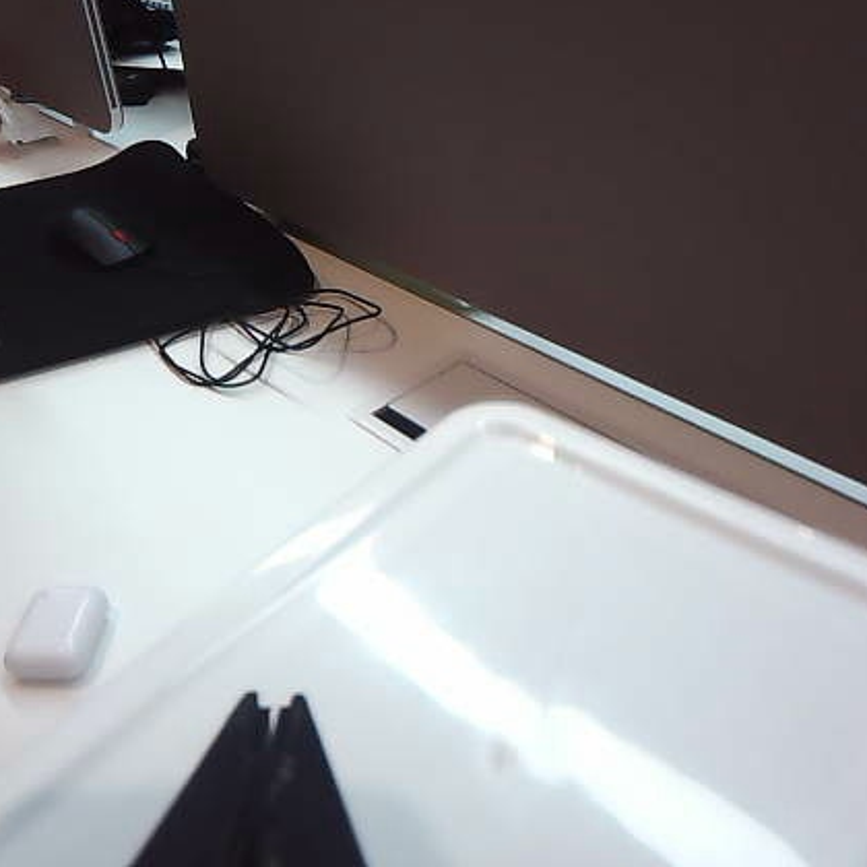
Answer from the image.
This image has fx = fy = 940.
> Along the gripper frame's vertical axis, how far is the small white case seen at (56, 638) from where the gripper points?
down 11.6 inches
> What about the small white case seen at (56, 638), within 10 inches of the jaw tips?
no
